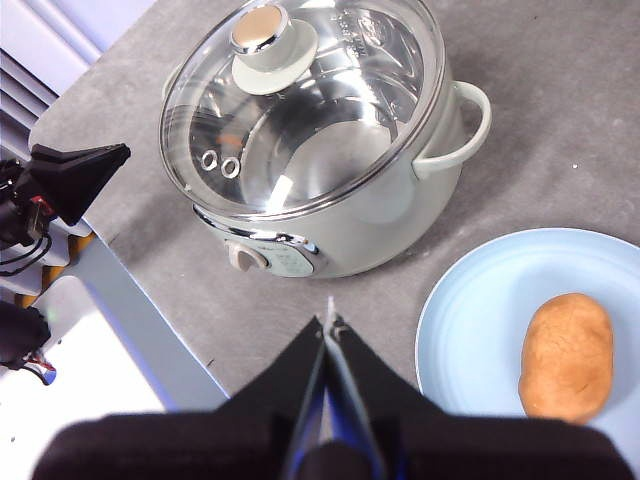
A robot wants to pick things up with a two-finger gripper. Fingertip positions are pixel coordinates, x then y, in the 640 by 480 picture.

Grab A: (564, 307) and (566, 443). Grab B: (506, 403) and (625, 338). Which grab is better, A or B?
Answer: B

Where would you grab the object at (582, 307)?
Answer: [[504, 347], [626, 366]]

